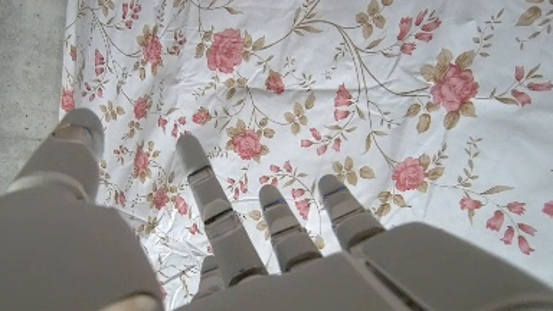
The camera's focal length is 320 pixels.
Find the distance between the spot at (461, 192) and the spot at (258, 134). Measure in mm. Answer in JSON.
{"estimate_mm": 337}
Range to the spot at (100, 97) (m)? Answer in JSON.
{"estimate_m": 0.763}
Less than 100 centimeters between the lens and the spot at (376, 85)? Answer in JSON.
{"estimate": true}
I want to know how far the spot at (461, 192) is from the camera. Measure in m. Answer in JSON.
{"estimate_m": 0.550}
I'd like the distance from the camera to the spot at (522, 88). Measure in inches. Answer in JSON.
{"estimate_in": 21.1}
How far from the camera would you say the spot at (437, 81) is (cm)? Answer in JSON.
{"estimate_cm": 55.9}
